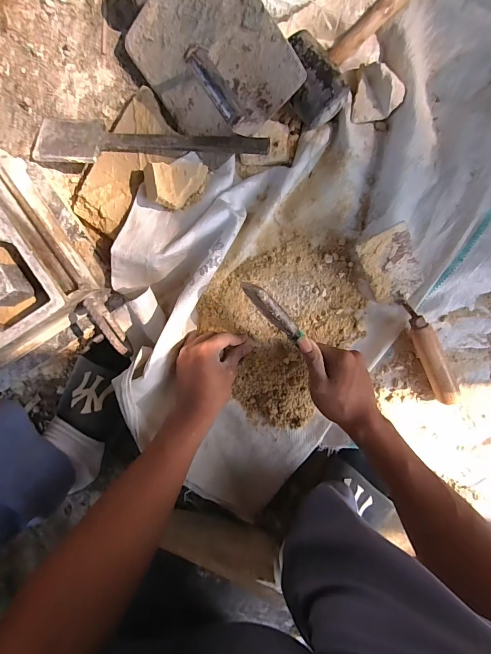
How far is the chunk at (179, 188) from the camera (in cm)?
46.0
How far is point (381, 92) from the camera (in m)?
0.45
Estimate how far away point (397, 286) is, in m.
0.46
